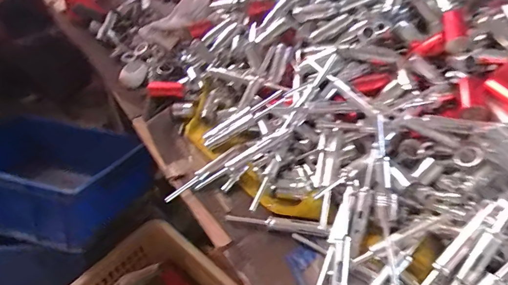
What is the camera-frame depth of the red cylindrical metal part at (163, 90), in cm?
65.5
